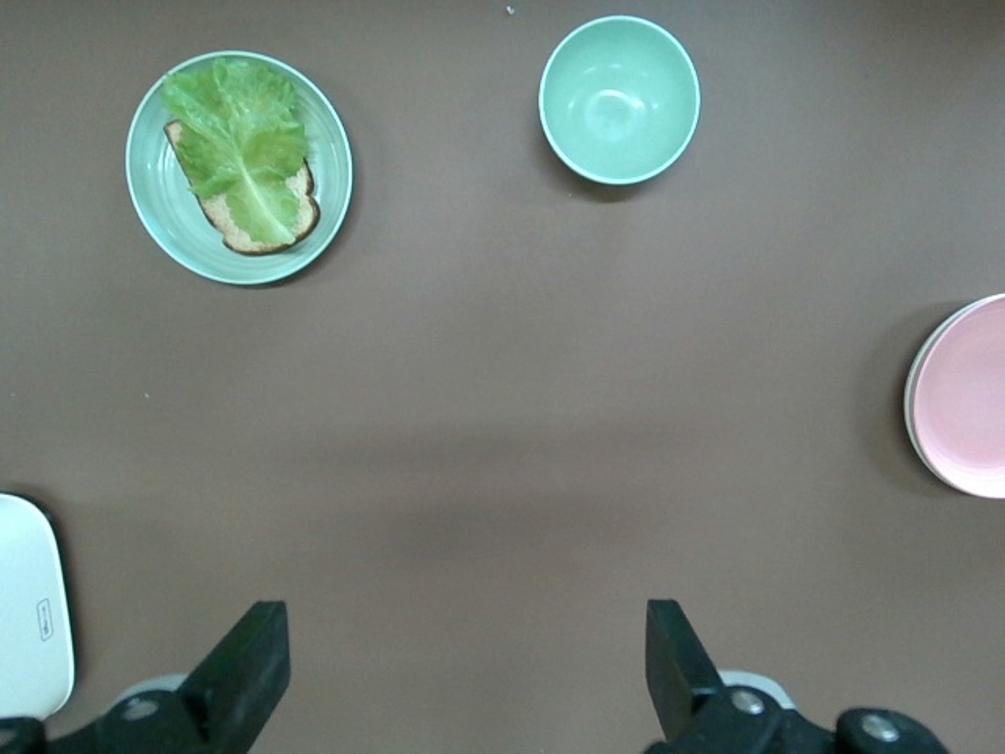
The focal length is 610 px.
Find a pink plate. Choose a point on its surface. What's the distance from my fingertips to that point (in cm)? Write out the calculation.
Where the fingertips would meet: at (469, 614), depth ≈ 16.4 cm
Pink plate: at (961, 396), depth ≈ 58.1 cm
Ahead = object depth − fingertip depth = 58.1 − 16.4 = 41.7 cm
Right of the fingertips ≈ 44.8 cm
Down from the fingertips ≈ -5.0 cm
Distance = √(ahead² + right² + down²) = √(41.7² + 44.8² + (-5.0)²) = 61.4 cm
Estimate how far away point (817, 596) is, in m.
0.618
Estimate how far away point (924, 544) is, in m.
0.611
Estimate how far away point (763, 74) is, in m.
0.554
